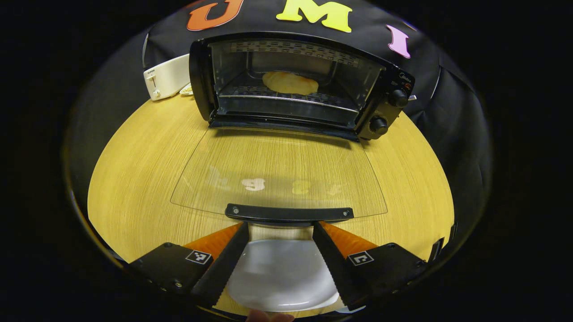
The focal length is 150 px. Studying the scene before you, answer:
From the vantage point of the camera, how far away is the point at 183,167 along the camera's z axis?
0.179 metres

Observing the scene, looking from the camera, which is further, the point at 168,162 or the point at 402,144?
the point at 402,144

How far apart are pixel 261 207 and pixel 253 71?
1.195 feet

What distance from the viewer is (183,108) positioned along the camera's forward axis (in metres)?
0.269

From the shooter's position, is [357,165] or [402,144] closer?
[357,165]

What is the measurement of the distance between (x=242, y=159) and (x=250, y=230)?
111 mm

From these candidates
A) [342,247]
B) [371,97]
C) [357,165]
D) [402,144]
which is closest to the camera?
[342,247]

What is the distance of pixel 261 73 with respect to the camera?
296mm

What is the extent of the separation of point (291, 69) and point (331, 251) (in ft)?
1.369

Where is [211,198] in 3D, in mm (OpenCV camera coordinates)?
(-93, 49, 160)

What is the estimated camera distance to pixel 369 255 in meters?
0.062

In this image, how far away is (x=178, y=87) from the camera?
11.60 inches

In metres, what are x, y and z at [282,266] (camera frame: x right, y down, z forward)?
(-0.003, 0.122, 0.114)

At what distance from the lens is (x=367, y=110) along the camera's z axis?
0.593 feet

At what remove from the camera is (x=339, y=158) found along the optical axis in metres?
0.217

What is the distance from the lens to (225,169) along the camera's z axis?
18.7 centimetres

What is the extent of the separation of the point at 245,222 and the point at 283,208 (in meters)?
0.045
